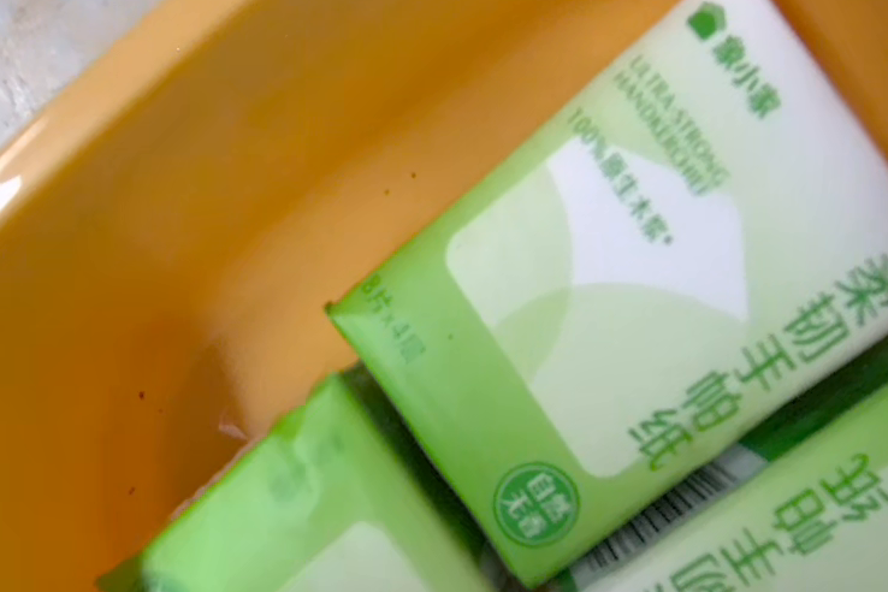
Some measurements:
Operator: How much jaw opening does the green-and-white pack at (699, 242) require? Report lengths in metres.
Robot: Close to 0.048 metres.
